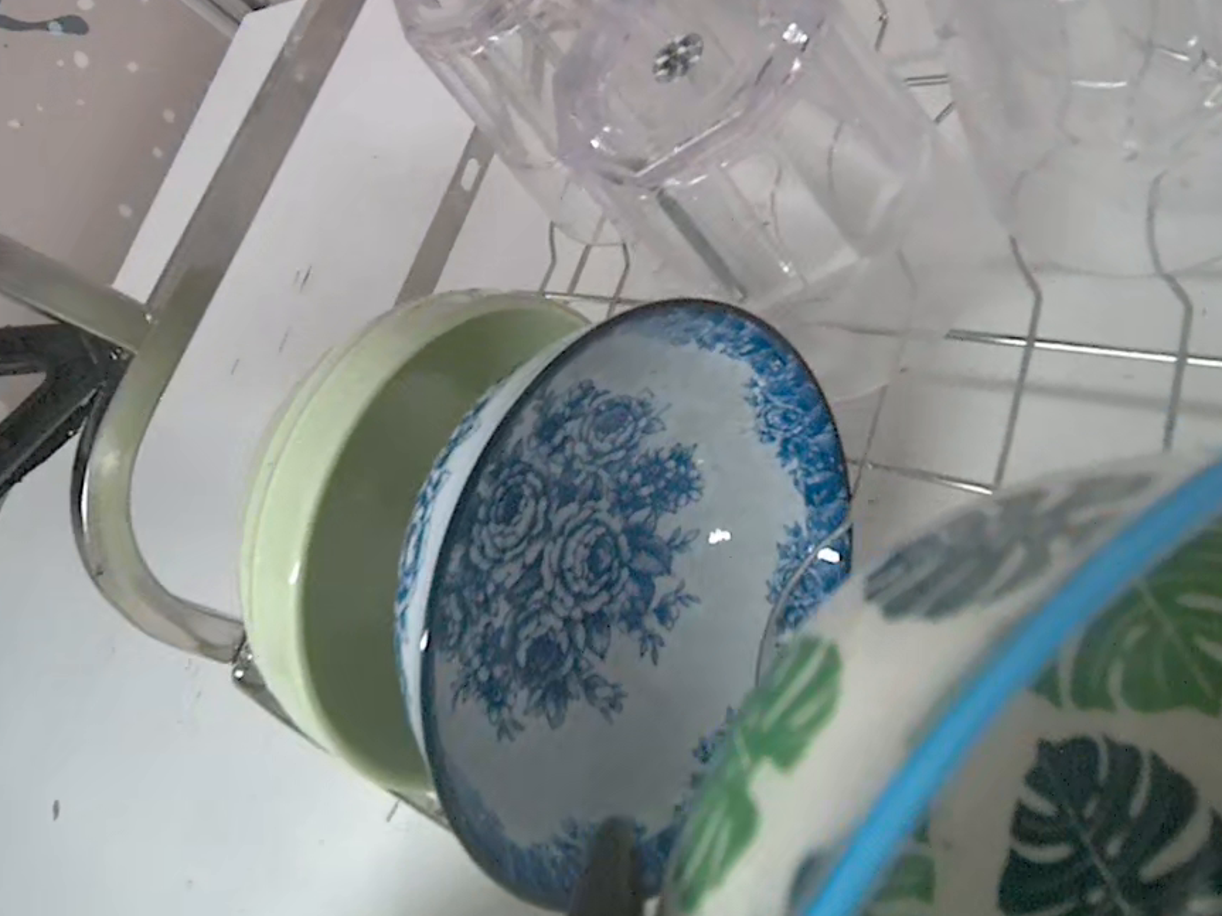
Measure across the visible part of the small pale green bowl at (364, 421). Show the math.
Actual size ≈ 10.2 cm
Opposite edges: (307, 735), (454, 293)
Size in pixels = sqrt((454 - 307)^2 + (735 - 293)^2) = 466 px
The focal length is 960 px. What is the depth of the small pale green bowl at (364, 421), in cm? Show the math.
Depth = focal length * actual size / size in pixels = 960 * 10.2 / 466 = 21.0 cm
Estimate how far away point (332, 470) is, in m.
0.217
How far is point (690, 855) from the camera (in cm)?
7.7
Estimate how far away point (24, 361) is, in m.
0.259
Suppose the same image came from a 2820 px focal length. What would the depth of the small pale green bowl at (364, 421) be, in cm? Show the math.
Depth = focal length * actual size / size in pixels = 2820 * 10.2 / 466 = 61.7 cm
